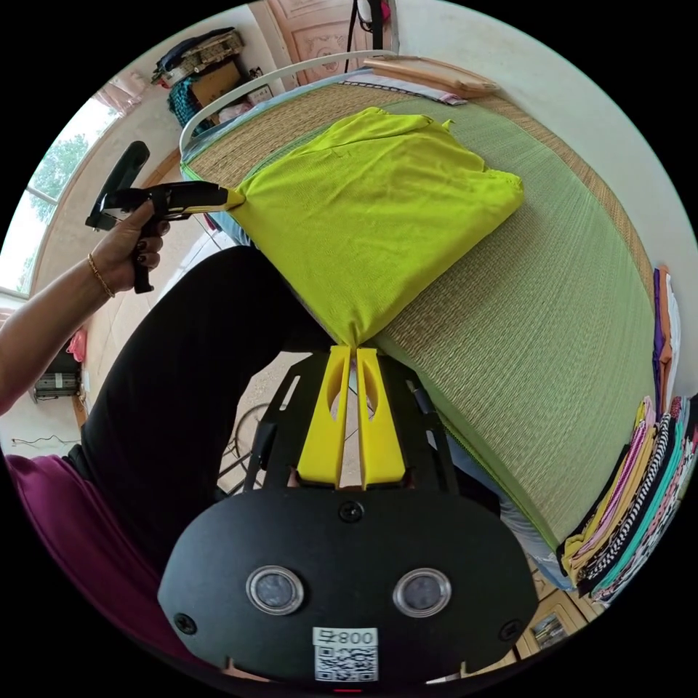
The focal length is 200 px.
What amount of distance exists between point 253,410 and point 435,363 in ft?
3.66

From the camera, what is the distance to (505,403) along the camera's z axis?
222 mm

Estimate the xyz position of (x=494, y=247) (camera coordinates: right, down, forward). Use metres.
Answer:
(0.223, -0.170, 0.249)

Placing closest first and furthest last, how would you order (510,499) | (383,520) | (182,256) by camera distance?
(383,520), (510,499), (182,256)

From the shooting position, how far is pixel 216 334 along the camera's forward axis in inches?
9.88

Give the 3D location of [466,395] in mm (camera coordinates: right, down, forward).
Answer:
(141, 50, 229)

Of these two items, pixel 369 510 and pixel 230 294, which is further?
pixel 230 294

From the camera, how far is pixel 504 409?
22.2 centimetres

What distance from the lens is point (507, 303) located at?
241 millimetres

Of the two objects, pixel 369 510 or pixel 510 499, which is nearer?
pixel 369 510

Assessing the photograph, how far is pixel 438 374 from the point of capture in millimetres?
233

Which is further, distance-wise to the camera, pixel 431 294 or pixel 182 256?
pixel 182 256

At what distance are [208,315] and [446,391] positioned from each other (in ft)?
1.10

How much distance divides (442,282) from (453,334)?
0.230 ft

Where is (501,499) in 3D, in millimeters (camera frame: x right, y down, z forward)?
(239, 232, 226)

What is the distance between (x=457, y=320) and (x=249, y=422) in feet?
3.91

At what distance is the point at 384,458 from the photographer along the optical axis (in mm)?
65

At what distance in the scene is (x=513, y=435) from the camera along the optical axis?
0.22m

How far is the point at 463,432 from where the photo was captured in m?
0.22

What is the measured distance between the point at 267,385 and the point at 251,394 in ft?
0.41

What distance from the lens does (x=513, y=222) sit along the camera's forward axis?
252 millimetres

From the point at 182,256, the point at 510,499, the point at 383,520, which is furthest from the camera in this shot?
the point at 182,256

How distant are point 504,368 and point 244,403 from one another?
3.988 ft
